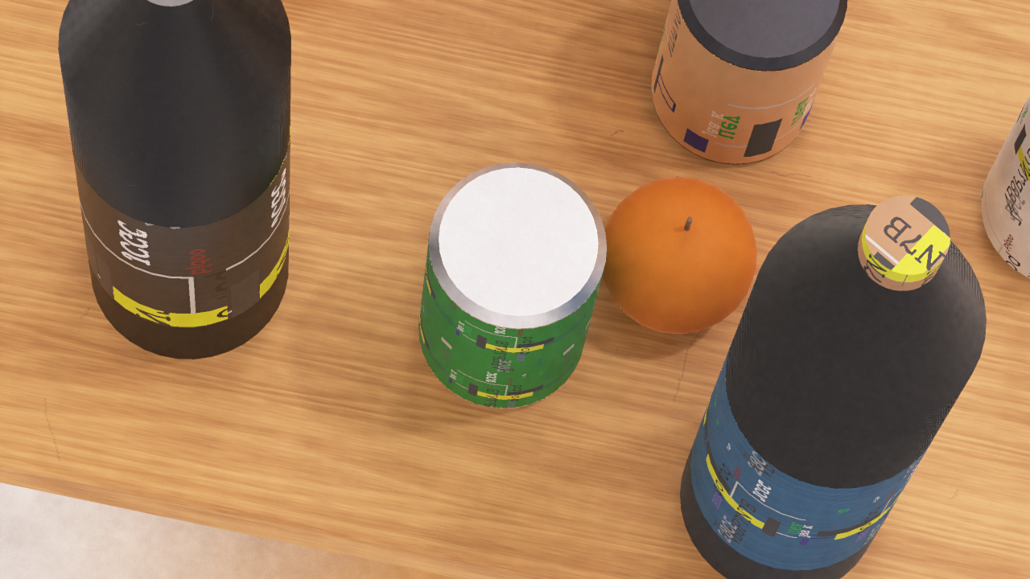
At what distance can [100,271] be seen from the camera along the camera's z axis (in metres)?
1.387

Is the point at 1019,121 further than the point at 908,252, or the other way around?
the point at 1019,121

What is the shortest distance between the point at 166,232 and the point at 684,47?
25.3 centimetres

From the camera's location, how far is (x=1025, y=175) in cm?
140.8

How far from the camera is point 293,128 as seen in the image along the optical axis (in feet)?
4.856

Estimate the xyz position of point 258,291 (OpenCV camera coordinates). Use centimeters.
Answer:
(-11.0, 0.1, 139.6)

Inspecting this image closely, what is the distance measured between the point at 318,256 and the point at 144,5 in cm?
29.9

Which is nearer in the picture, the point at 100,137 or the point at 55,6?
the point at 100,137

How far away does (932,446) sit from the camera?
1447mm

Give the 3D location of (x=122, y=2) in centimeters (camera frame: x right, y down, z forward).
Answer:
(-14.3, -10.5, 118.8)

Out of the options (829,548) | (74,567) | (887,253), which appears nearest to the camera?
(887,253)

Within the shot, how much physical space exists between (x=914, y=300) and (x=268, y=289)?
1.145ft

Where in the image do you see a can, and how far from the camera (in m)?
[510,284], 1.342 m

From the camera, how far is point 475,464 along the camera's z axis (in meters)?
1.429

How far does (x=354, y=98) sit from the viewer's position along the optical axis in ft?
4.881

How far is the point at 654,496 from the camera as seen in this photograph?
1.429m

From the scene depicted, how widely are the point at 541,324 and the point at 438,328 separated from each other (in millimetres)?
63

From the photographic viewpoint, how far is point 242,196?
1.285 meters
